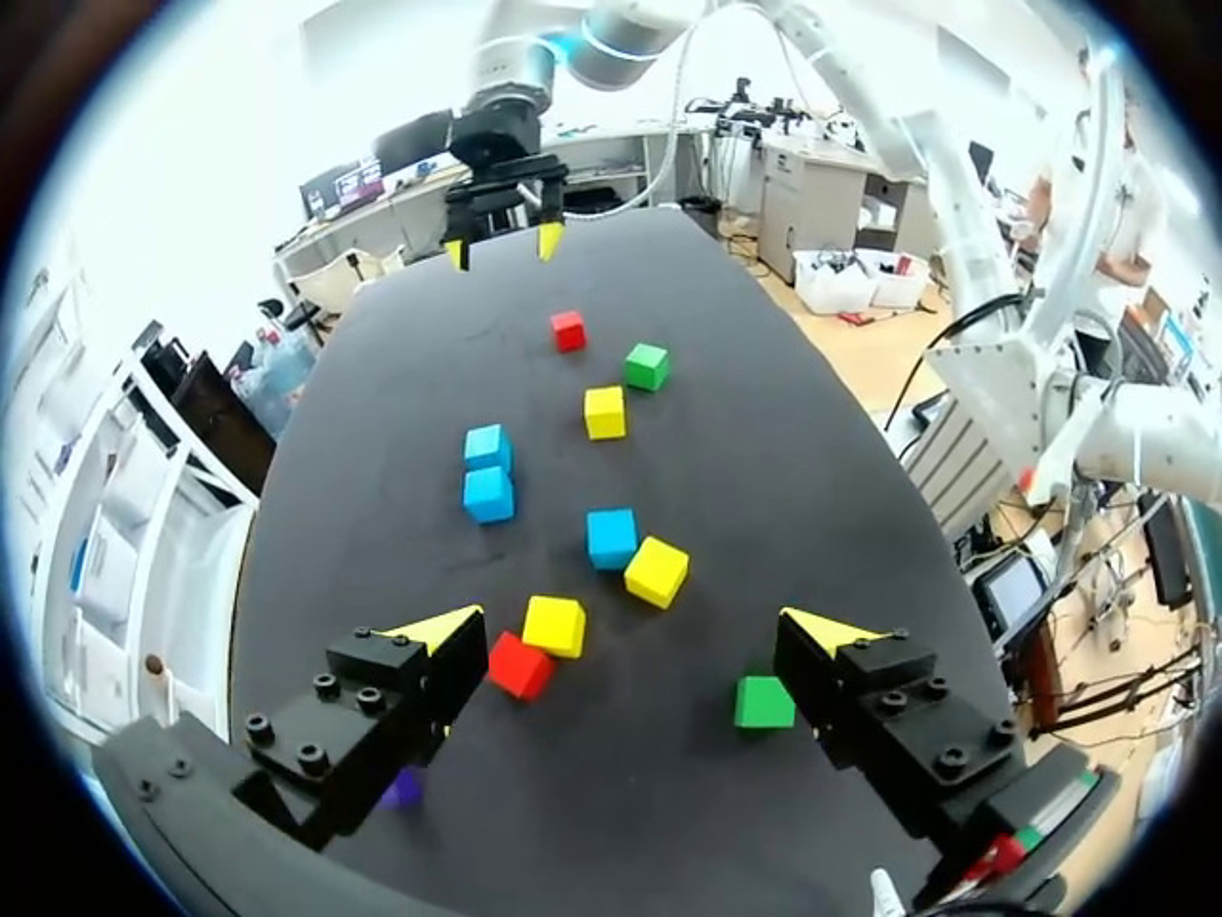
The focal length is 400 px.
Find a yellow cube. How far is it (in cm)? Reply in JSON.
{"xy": [655, 574], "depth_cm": 23.8}
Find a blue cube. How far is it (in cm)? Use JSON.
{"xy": [613, 543], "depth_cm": 25.3}
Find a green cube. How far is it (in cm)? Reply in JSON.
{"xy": [766, 705], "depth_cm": 18.5}
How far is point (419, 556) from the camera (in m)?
0.287
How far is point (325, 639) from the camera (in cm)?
24.2
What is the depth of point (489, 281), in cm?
54.9
